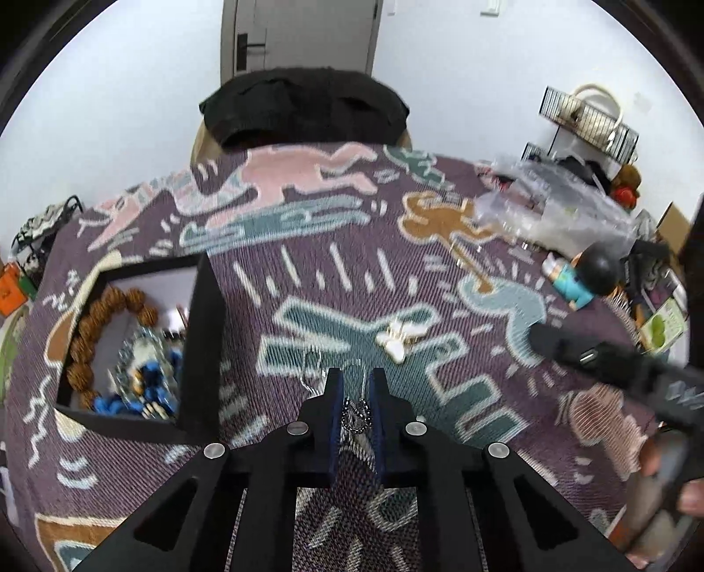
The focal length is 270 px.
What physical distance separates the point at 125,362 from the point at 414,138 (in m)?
1.410

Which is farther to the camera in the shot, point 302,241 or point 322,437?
point 302,241

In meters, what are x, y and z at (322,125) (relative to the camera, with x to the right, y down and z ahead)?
(-0.068, -0.390, 0.488)

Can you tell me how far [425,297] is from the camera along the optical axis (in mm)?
235

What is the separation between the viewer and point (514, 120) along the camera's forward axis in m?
0.642

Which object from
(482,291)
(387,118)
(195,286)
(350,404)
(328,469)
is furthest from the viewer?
(387,118)

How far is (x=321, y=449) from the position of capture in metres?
0.073

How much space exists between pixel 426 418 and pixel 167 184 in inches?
16.81

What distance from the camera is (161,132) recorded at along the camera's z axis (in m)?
0.967

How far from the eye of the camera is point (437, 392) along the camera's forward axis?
178 millimetres

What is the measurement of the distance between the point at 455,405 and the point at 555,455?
0.345 feet

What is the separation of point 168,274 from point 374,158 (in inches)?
13.82

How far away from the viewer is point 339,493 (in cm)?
13.0

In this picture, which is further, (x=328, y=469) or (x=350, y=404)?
(x=350, y=404)

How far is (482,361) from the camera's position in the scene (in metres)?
0.199

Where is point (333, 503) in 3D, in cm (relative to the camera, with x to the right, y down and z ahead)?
(-1.2, 11.4, 12.6)

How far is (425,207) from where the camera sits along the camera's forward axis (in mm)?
335
